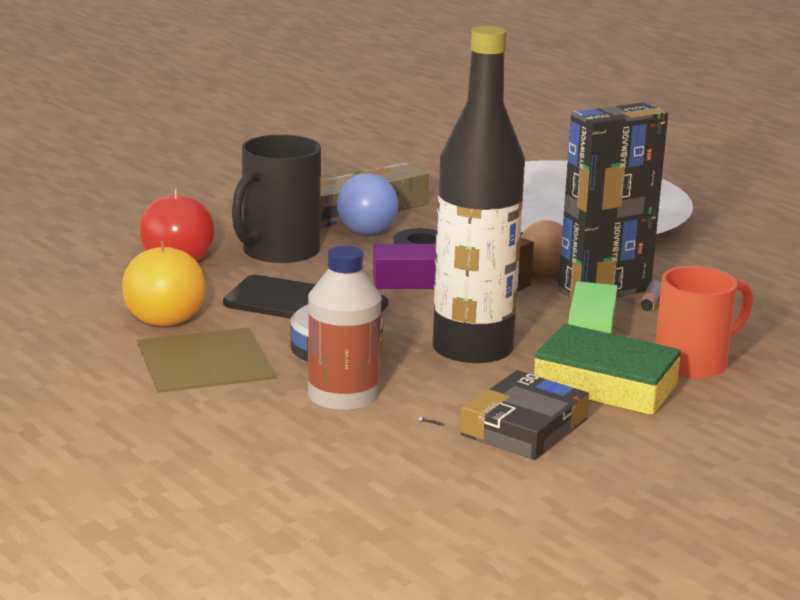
depth reading for the block near (593, 306) (m) = 1.52
depth reading for the ball near (545, 246) (m) = 1.65
measured distance the ball near (545, 246) to the block near (593, 306) (m) = 0.15
depth at point (602, 136) (m) = 1.55
more distant: point (71, 161) or the bottle near (479, 217) = point (71, 161)
